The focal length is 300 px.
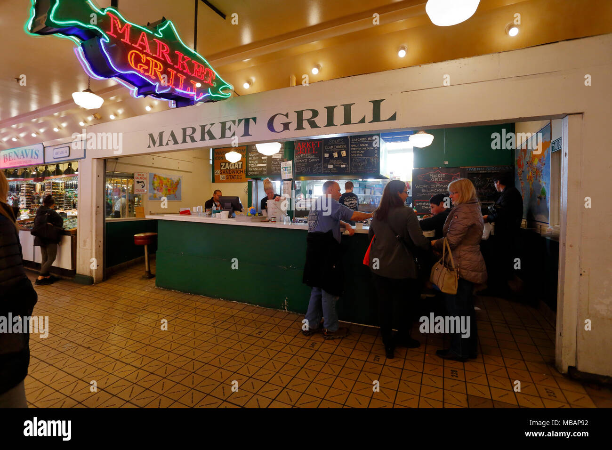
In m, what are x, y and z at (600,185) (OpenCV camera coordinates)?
(2.47, -0.33, 2.49)

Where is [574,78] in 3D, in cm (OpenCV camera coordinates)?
(230, -126, 254)

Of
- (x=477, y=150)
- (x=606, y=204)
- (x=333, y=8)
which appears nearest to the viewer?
(x=606, y=204)

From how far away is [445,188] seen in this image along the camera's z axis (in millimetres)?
6105

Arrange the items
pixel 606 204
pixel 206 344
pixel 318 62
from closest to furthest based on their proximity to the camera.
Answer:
pixel 606 204, pixel 206 344, pixel 318 62

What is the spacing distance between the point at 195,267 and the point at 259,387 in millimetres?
2885

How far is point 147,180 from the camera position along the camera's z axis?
24.7ft

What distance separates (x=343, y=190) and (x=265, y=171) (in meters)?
1.98

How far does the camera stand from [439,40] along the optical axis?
13.7 ft

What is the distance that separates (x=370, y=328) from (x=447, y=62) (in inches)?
120

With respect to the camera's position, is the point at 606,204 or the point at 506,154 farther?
the point at 506,154

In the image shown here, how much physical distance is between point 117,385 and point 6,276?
1603mm

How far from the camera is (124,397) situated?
235cm

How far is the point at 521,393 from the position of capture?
2385mm

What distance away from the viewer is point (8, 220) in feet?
4.66

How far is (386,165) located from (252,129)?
3.80 meters

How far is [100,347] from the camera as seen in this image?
3.17 metres

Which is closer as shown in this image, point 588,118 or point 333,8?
point 588,118

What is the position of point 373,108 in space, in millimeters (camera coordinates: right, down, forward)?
(738, -1276, 3262)

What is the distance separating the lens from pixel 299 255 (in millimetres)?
4039

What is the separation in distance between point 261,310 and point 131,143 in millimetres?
3567

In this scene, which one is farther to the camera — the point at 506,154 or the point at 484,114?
the point at 506,154

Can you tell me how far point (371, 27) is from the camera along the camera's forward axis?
4.04m
